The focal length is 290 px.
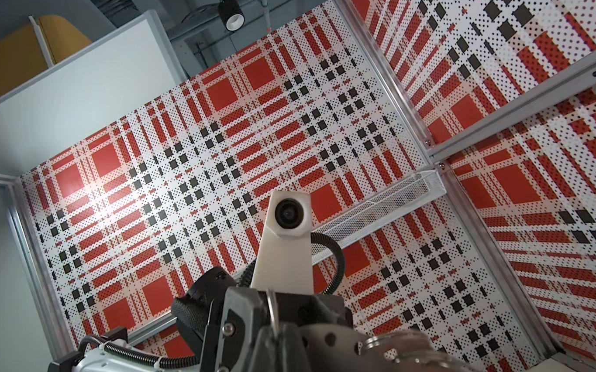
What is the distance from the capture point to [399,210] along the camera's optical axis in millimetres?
660

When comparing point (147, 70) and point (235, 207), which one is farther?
point (147, 70)

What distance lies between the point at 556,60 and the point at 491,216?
0.371m

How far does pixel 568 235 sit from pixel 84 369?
73.9 centimetres

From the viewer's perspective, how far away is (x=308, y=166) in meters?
0.771

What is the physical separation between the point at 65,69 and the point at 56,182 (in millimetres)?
319

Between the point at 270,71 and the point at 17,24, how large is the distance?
159.1cm

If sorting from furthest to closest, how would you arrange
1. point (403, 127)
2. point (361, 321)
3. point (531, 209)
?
point (403, 127)
point (361, 321)
point (531, 209)

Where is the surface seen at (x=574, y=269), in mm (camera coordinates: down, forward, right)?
(136, 545, 478)

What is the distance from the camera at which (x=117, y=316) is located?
28.90 inches

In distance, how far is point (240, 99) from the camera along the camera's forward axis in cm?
79.7

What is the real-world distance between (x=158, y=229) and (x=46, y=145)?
1.370ft

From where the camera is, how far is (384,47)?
2.459ft

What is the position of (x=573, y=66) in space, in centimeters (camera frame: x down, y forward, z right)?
(-12.9, 35.7, 31.5)

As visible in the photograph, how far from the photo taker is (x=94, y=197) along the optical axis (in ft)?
2.535

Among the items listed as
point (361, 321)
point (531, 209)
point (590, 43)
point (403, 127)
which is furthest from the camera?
point (403, 127)

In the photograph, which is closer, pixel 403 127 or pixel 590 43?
pixel 590 43

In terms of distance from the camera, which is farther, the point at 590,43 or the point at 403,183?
the point at 403,183

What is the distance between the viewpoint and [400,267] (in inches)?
28.97

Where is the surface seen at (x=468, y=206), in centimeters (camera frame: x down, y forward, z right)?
(4.5, 72.5, 40.0)

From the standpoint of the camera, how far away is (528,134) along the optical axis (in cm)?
48.9

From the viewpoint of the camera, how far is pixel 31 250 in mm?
740

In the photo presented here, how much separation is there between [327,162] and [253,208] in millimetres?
224
